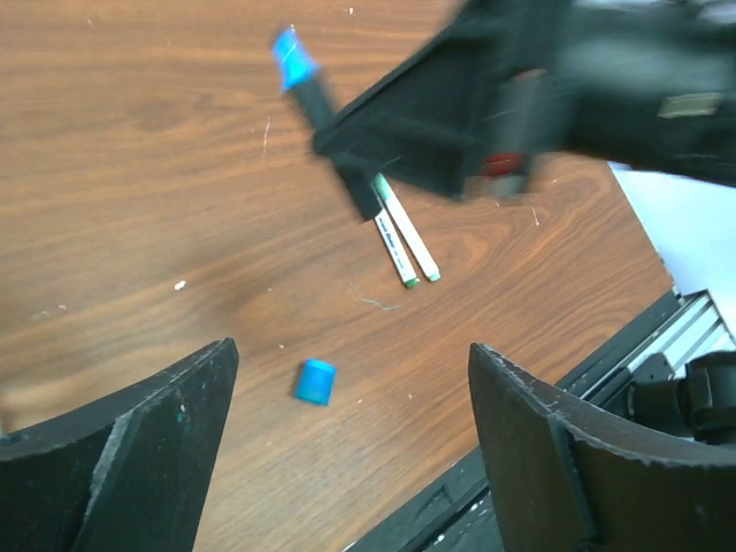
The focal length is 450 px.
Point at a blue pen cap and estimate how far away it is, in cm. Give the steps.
Pixel: (317, 374)
Edge pixels: (310, 401), (322, 361)
Span in the image = √((322 - 310)² + (401 - 361)²) = 42 px
Physical span ≈ 3.1 cm
Distance = focal length · physical span / span in the image = 450 · 3.1 / 42 = 33.2 cm
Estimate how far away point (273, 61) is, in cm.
43.5
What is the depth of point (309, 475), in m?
0.329
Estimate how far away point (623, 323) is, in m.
0.574
